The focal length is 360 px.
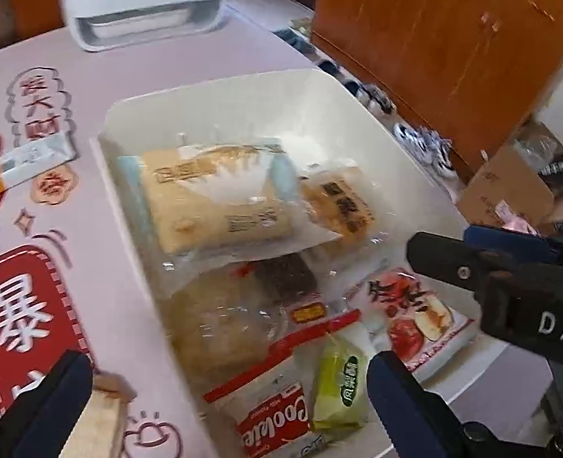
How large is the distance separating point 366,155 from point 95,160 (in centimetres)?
27.5

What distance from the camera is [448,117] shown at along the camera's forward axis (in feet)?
5.156

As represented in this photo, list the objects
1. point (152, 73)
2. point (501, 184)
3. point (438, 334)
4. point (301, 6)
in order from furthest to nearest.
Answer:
1. point (301, 6)
2. point (501, 184)
3. point (152, 73)
4. point (438, 334)

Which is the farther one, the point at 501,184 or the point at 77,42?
the point at 501,184

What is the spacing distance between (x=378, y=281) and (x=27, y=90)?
49.4 centimetres

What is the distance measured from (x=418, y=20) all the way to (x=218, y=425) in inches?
72.72

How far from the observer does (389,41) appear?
1652mm

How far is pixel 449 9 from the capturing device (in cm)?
129.4

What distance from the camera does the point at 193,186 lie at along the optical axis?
0.264 metres

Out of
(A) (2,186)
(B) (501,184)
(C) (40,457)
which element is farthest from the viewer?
(B) (501,184)

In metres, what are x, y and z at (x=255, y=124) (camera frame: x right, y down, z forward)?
(-0.025, -0.110, 0.368)

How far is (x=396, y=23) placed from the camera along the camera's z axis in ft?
5.131

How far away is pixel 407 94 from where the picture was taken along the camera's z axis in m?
1.715

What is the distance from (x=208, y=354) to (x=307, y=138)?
0.271 metres

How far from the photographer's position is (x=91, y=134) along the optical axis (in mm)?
353

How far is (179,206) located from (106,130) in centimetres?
10.3

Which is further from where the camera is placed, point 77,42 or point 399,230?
point 77,42

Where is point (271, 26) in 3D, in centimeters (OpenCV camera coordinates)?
(-2.2, -137.7, 217.7)

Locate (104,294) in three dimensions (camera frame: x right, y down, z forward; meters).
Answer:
(-0.141, 0.052, 0.260)

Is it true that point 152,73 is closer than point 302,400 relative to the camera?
No

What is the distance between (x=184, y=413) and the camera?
225 mm

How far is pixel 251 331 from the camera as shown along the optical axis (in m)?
0.247

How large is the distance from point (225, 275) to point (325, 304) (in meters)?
0.081
